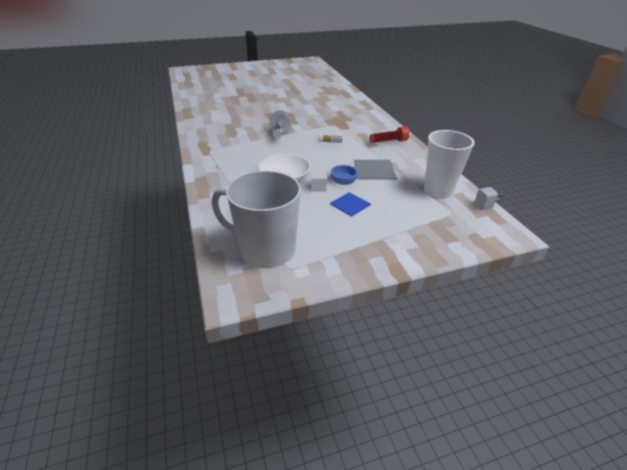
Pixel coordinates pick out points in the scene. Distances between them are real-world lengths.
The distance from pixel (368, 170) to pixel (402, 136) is 152 millimeters.
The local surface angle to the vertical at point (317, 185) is 0 deg.
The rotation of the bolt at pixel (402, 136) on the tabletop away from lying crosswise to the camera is 19 deg.
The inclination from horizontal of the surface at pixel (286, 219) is 85 deg.
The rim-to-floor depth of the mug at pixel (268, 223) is 99 millimeters.
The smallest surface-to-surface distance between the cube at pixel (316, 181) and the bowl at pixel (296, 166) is 7 millimeters.
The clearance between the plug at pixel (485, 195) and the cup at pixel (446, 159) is 36 millimeters.
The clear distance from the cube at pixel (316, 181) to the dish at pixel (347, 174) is 12 millimeters.
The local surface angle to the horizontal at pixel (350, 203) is 0 deg.
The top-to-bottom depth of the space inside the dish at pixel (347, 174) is 13 millimeters.
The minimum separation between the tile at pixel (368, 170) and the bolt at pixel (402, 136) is 62 millimeters.
